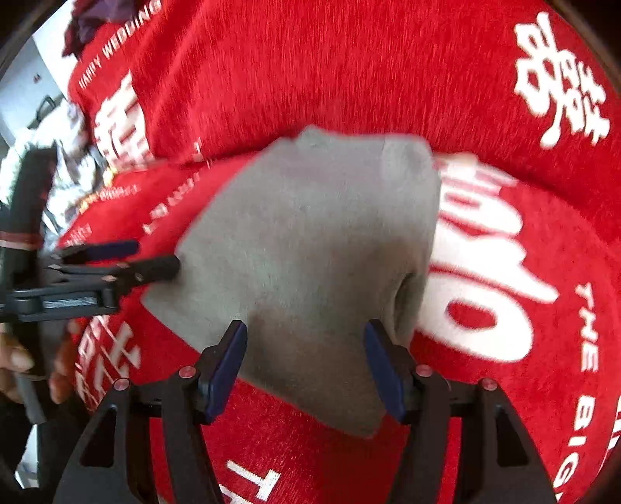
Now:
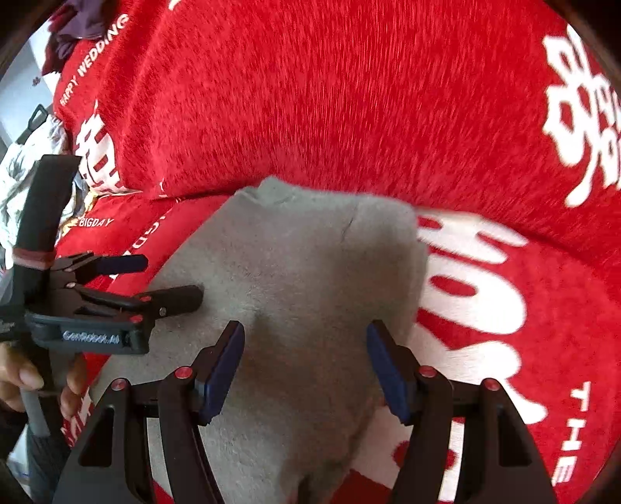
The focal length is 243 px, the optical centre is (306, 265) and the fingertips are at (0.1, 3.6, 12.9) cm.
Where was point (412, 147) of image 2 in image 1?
[422, 100]
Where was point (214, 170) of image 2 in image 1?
[258, 125]
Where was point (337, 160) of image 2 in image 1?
[367, 111]
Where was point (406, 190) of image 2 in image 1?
[420, 132]
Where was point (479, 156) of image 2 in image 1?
[470, 106]
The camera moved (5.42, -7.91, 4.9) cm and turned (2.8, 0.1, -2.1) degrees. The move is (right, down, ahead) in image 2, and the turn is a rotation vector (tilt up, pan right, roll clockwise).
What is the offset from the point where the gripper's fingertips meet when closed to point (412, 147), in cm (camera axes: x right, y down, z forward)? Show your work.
In image 1: (422, 100)
Lens distortion: too large to triangulate
Estimated depth ≈ 17.4 cm
Right of the camera ≈ 9.0 cm
Down from the camera ≈ -10.0 cm
Offset = (right, down, depth) − fingertips = (9.0, -10.0, 17.4) − (0.1, 3.6, 12.9) = (8.9, -13.6, 4.5) cm
Between the fingers? no
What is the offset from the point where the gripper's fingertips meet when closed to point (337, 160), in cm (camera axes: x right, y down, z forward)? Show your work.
In image 1: (367, 111)
Lens distortion: too large to triangulate
Estimated depth ≈ 20.8 cm
Right of the camera ≈ 2.9 cm
Down from the camera ≈ -9.7 cm
Offset = (right, down, depth) − fingertips = (2.9, -9.7, 20.8) − (0.1, 3.6, 12.9) = (2.8, -13.3, 7.9) cm
Between the fingers? no
